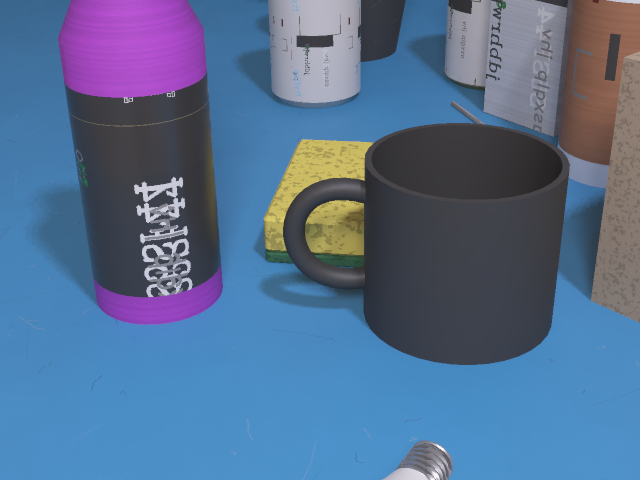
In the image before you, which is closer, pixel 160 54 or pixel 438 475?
pixel 438 475

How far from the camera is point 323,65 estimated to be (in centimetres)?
67.9

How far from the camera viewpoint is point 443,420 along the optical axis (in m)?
0.38

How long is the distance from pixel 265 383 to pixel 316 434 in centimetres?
4.0

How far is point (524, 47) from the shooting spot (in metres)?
0.64

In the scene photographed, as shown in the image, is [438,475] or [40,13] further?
[40,13]

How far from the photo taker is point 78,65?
391 millimetres

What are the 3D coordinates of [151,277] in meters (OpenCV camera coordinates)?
(-0.077, 0.017, 0.431)

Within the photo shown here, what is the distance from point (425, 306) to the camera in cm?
40.2

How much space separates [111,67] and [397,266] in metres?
0.14

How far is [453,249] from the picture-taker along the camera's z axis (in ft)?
1.26

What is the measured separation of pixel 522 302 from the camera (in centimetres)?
40.2

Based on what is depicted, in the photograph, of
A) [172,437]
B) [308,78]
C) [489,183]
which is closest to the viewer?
[172,437]

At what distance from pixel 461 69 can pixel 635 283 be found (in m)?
0.33

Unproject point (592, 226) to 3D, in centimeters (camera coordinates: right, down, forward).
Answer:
(15.1, -0.7, 52.4)

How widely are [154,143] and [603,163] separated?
286mm

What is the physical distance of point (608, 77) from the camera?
53.8cm
